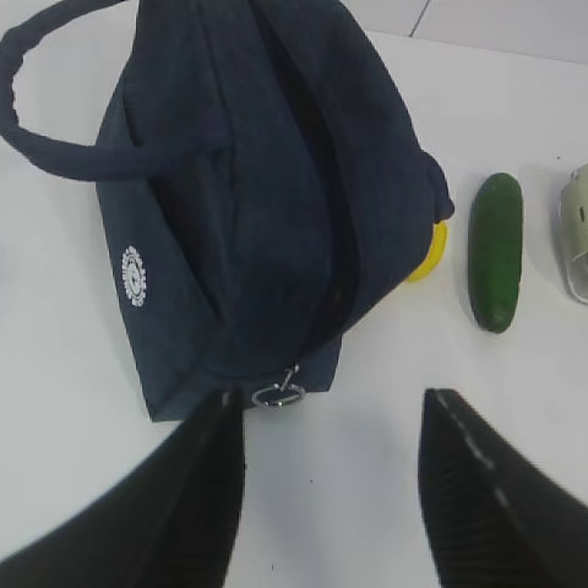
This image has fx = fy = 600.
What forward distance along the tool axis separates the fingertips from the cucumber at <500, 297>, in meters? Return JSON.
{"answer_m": 0.298}
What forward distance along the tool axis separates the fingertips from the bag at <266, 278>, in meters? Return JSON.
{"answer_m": 0.125}
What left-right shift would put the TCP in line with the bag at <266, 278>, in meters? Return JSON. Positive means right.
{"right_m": -0.026}
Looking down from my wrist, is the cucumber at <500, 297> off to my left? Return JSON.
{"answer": false}
